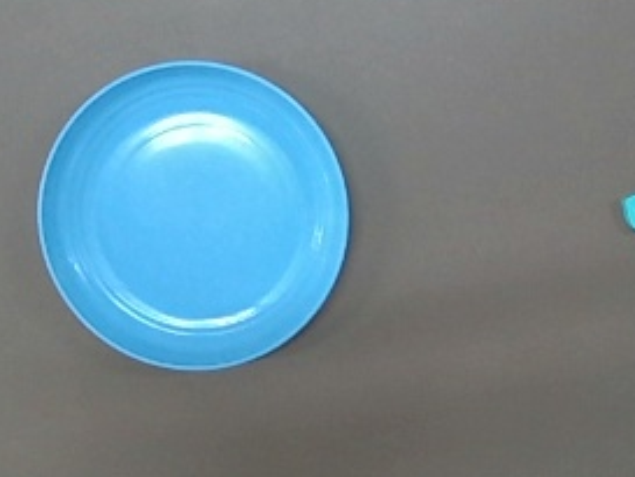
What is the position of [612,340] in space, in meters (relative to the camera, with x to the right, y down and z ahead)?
(0.197, 0.068, 0.603)

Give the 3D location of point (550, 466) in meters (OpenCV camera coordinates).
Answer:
(0.158, 0.154, 0.616)

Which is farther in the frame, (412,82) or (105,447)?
(105,447)

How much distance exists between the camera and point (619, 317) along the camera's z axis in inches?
23.66

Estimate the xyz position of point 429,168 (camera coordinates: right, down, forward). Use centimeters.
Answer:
(7.3, -4.6, 59.0)

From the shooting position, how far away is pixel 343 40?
1.901 ft

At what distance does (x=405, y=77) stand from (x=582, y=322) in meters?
0.200

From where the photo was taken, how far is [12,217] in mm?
600

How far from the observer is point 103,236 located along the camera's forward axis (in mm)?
593

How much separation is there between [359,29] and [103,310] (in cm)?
24.7

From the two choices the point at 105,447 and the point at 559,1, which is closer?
the point at 559,1

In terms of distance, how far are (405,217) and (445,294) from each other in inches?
2.28

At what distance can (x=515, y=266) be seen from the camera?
1.960 feet

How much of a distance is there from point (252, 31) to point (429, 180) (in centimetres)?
15.0

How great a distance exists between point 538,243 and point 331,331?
14.9cm

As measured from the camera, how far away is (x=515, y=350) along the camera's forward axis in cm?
60.5

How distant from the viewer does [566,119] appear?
583mm

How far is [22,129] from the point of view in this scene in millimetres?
592

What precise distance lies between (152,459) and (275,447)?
0.085 metres

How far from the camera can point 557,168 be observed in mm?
588
